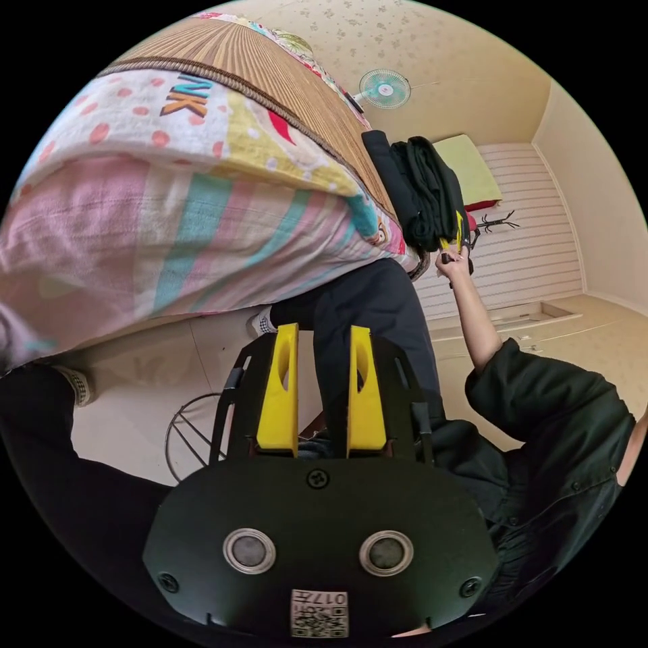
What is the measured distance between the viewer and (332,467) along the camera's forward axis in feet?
0.160

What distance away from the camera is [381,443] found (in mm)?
61

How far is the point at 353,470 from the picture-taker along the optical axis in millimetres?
48

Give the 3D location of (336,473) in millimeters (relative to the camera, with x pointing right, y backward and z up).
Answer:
(3, -47, -42)

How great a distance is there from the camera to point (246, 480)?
0.143 ft

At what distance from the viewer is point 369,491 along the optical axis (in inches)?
1.68

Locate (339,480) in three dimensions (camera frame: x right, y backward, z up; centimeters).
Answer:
(0.3, -4.6, -4.4)

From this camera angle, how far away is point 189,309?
1.647 ft

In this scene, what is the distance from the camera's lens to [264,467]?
4.8 cm

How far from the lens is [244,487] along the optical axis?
1.65 inches

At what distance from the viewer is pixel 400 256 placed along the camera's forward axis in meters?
1.029
